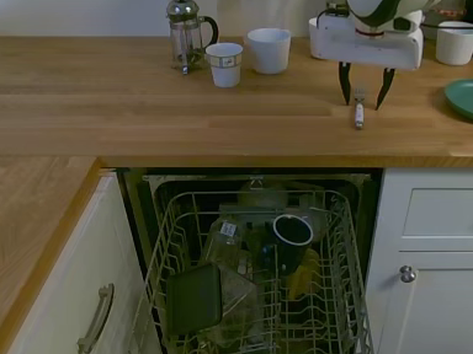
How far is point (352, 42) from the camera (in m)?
0.924
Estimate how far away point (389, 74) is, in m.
0.944
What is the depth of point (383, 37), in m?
0.894
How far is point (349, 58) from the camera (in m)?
0.944
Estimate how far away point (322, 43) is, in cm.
94.4
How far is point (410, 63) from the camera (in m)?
0.907
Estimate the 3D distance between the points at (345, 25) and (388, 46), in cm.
8.9
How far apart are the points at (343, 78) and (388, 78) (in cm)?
9.1
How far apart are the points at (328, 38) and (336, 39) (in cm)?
1.7
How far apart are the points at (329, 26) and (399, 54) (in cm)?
14.2
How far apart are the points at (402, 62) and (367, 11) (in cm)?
20.9
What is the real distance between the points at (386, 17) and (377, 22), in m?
0.017
